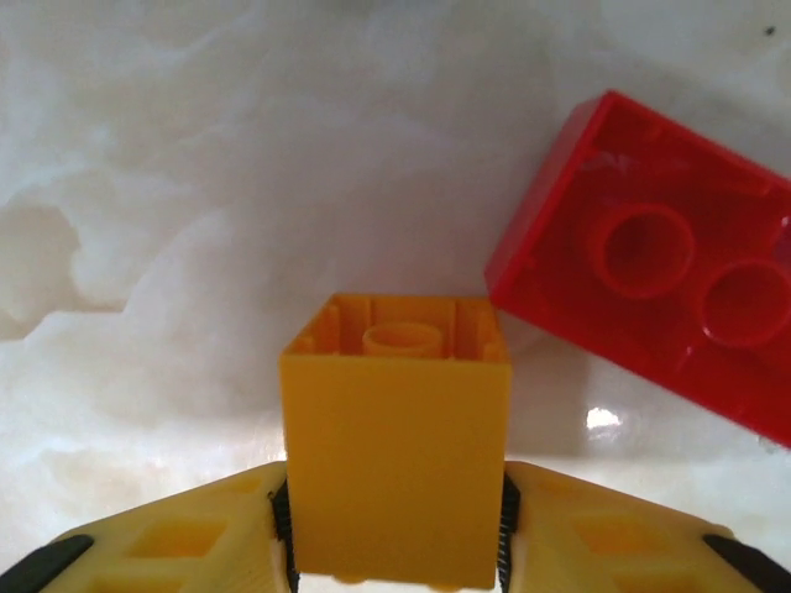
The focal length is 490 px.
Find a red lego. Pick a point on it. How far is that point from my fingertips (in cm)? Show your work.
Where the fingertips would meet: at (399, 485), depth ≈ 9.3 cm
Red lego: at (656, 326), depth ≈ 6.9 cm
Forward = object depth − fingertip depth = 6.9 − 9.3 = -2.4 cm
Right of the fingertips ≈ 3.7 cm
Down from the fingertips ≈ -3.2 cm
Straight-line distance = √(forward² + right² + down²) = √((-2.4)² + 3.7² + (-3.2)²) = 5.4 cm
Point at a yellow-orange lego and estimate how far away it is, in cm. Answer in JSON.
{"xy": [396, 434], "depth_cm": 7.0}
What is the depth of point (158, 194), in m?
0.095
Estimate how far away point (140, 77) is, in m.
0.089
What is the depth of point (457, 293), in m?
0.093
